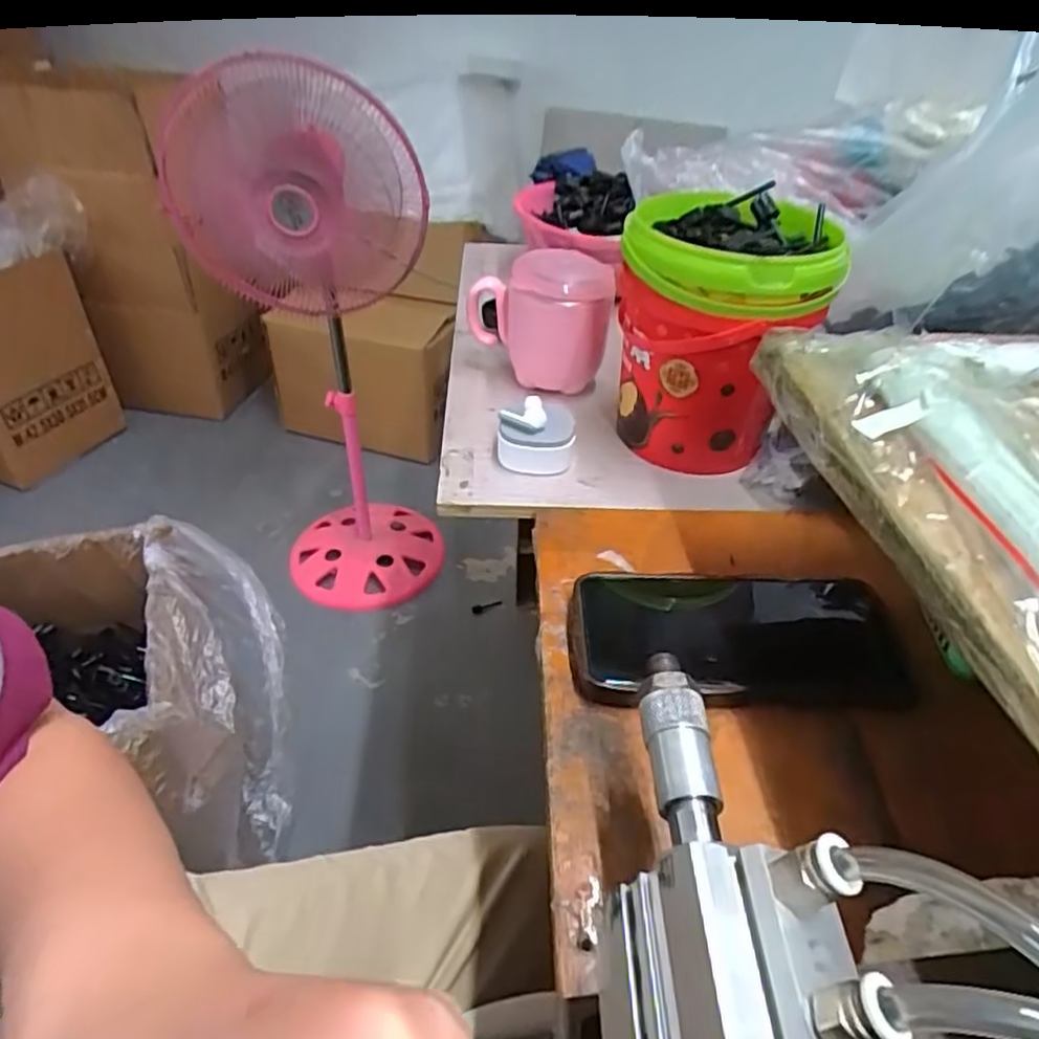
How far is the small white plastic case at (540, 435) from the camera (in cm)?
48.0
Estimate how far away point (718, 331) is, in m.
0.408
